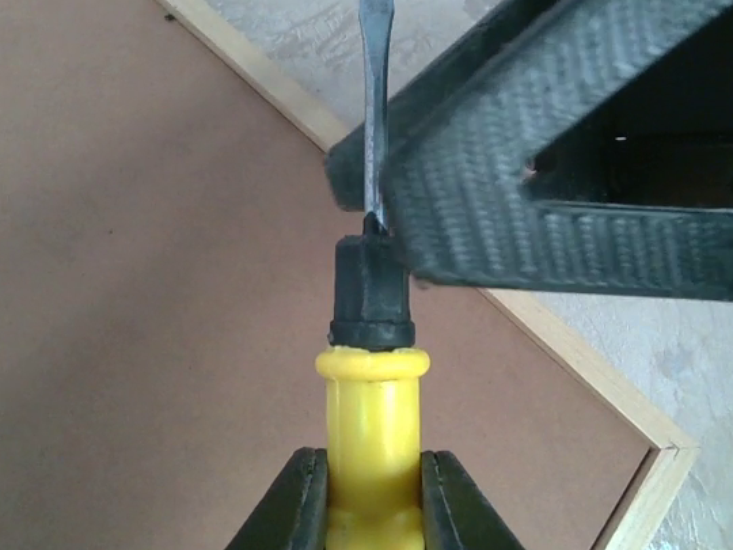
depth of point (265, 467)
~8.2 inches

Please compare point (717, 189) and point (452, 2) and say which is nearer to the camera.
point (717, 189)

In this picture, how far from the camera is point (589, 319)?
~10.5 inches

